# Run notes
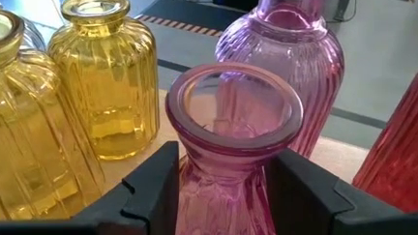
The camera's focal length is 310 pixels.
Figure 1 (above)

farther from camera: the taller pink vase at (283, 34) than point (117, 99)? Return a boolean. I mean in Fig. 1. False
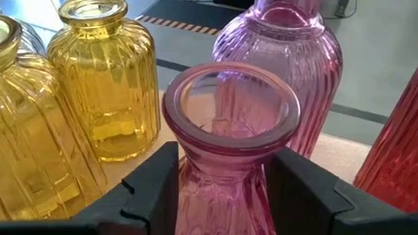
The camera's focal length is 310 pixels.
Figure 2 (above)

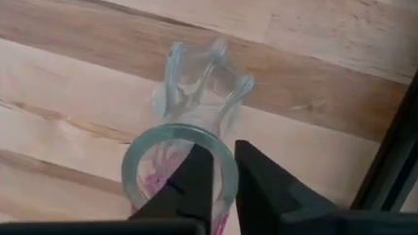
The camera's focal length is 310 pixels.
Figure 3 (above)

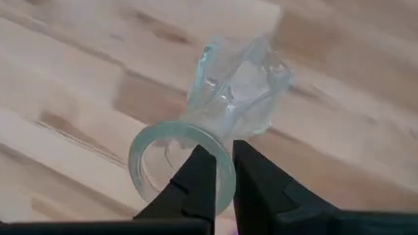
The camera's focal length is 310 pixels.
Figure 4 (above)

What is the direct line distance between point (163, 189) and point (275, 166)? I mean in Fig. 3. 3.1 cm
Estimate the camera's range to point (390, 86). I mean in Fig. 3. 21.5 cm
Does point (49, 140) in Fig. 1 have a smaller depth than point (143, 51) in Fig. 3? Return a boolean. True
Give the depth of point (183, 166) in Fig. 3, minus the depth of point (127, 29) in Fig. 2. -8.7 cm
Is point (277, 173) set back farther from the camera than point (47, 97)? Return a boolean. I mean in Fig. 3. False
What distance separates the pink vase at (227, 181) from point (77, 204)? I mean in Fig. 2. 10.6 cm
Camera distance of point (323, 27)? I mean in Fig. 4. 23.0 cm
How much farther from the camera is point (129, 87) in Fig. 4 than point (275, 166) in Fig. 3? 18.4 cm
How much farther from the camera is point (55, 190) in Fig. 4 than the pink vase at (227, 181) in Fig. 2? 22.5 cm
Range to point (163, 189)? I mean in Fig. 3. 7.1 cm
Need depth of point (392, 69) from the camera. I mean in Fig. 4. 23.2 cm
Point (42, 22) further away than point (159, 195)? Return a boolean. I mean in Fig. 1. True
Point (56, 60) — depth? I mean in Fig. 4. 27.3 cm
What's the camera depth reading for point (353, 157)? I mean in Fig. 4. 25.7 cm
